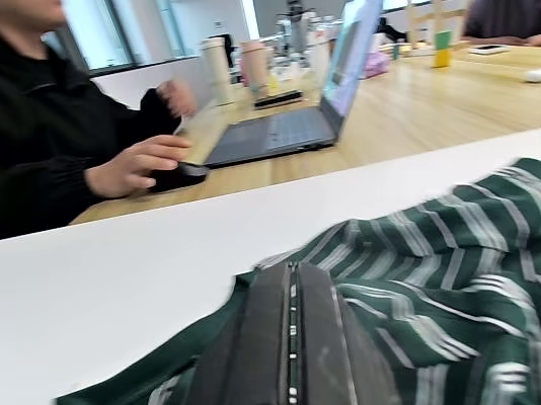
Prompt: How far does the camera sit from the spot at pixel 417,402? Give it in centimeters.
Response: 11.2

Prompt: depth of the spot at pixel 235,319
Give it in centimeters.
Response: 6.6

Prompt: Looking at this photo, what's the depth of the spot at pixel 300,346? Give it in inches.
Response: 2.3

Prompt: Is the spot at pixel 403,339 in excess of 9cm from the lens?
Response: Yes

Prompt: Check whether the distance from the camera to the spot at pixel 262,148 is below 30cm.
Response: No

